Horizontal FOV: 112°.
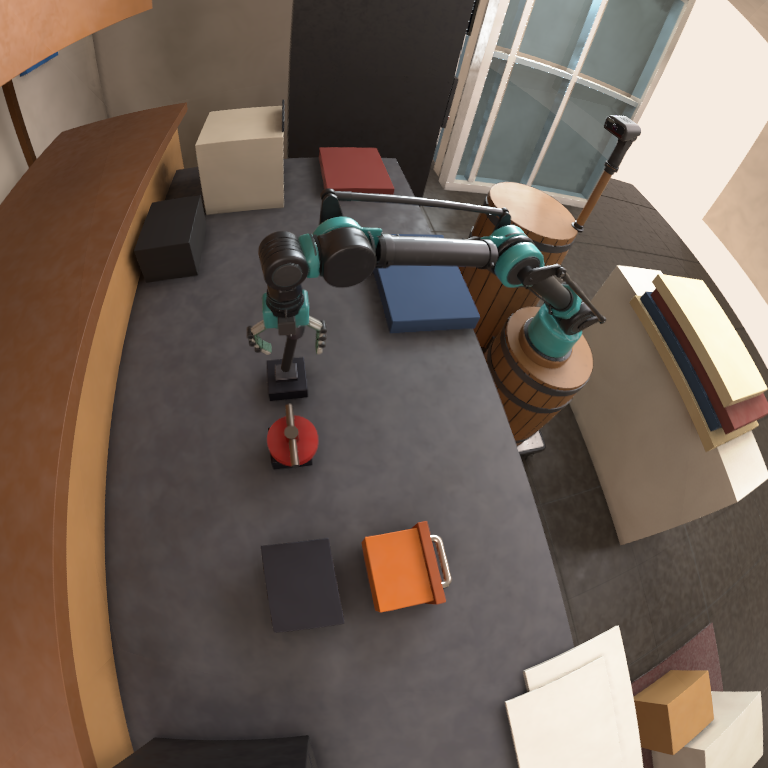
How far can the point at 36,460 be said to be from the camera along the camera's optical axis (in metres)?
0.462

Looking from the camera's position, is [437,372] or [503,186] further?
[503,186]

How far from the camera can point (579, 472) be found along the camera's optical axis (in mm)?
1879

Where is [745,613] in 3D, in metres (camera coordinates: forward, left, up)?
(1.481, -2.408, -1.529)

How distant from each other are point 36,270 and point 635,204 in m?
5.542

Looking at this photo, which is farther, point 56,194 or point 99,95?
point 99,95

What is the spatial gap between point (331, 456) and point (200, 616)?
0.442 metres

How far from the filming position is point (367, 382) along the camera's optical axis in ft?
3.084

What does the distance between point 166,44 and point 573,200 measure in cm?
380.7

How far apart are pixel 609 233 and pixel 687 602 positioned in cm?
330.4

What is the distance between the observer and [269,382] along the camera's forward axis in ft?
2.813

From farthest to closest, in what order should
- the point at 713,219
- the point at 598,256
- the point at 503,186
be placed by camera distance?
the point at 713,219, the point at 598,256, the point at 503,186

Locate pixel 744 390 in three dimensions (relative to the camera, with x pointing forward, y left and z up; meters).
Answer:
(1.050, -1.376, -0.025)

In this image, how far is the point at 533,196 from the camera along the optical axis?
1309 millimetres

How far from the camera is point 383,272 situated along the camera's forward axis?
3.522ft

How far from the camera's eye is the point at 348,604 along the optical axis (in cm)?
67.6

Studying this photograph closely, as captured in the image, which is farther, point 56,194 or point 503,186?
point 503,186

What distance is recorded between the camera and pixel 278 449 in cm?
75.3

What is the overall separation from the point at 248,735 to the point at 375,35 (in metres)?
2.494

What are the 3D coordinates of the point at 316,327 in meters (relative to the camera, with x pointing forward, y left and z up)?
(0.744, 0.130, 0.109)

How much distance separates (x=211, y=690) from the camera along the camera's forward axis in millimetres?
537

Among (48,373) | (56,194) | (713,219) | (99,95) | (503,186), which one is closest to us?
(48,373)

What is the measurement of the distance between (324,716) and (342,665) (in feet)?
0.383
